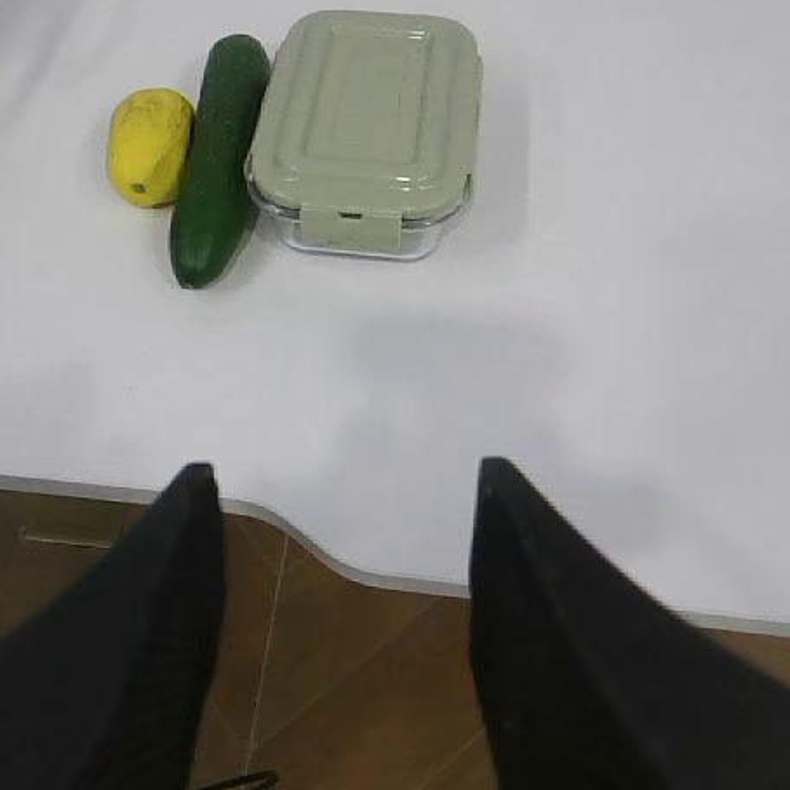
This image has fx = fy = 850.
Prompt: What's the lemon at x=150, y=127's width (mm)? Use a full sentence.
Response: To grasp the lemon at x=150, y=127, the gripper must open about 37 mm.

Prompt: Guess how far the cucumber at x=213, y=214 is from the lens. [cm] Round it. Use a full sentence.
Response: Looking through the camera, the cucumber at x=213, y=214 is about 42 cm away.

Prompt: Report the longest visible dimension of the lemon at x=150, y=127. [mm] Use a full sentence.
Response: The length of the lemon at x=150, y=127 is about 62 mm.

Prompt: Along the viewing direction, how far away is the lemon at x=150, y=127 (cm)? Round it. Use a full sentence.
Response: The lemon at x=150, y=127 lies at roughly 43 cm from the camera.

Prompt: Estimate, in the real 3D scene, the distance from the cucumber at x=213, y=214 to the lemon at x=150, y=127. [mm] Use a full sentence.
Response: The Euclidean distance from the cucumber at x=213, y=214 to the lemon at x=150, y=127 measures 60 mm.

